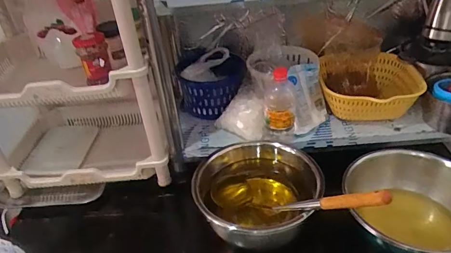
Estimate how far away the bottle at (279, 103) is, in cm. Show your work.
Opposite edges: (279, 66), (279, 131)
Physical size ≈ 14.1 cm
Size in pixels = 131 − 66 = 65 px
Focal length ≈ 370 px
Depth = focal length × physical size ÷ size in pixels = 370 × 14.1 ÷ 65 = 80.3 cm
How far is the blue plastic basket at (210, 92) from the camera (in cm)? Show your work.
Opposite edges: (205, 48), (205, 119)
Physical size ≈ 18.7 cm
Size in pixels = 119 − 48 = 71 px
Depth = focal length × physical size ÷ size in pixels = 370 × 18.7 ÷ 71 = 97.5 cm
